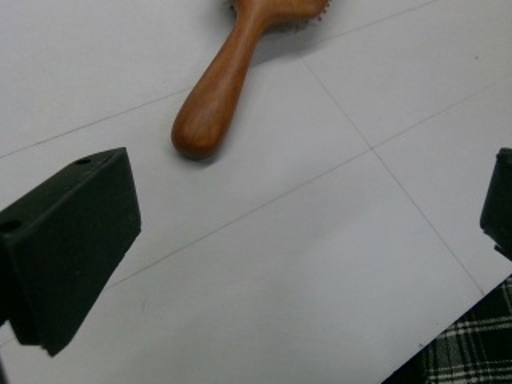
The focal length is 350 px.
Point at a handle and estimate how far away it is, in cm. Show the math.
Location: (204, 117)
Opposite edges: (202, 76), (239, 95)
Span in the image = sqrt((239 - 202)**2 + (95 - 76)**2) = 42 px
Actual span ~ 2.4 cm
Distance from the camera = focal length * actual span / span in the image = 350 * 2.4 / 42 = 20.0 cm
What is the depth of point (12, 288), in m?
0.055
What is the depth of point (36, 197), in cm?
6.4
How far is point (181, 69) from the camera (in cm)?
23.0
